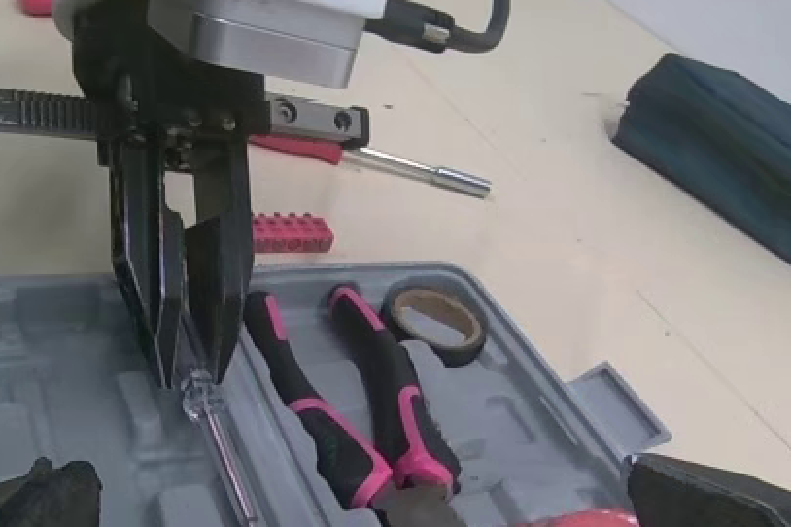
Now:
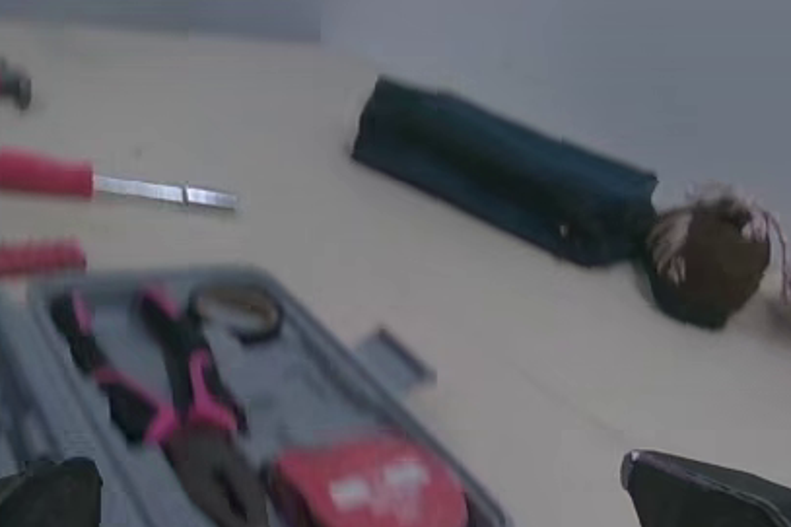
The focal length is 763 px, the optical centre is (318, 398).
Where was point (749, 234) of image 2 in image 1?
out of view
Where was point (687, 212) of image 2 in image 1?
out of view
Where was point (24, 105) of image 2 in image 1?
hidden
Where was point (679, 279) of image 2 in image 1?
out of view
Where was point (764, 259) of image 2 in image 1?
out of view
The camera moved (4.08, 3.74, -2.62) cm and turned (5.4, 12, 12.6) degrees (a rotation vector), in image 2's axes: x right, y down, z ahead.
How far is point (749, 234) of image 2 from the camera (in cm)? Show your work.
Same point in image 1: out of view, so can't triangulate
Depth ≈ 47.7 cm
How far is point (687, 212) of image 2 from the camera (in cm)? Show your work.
Same point in image 1: out of view, so can't triangulate
Depth ≈ 51.4 cm
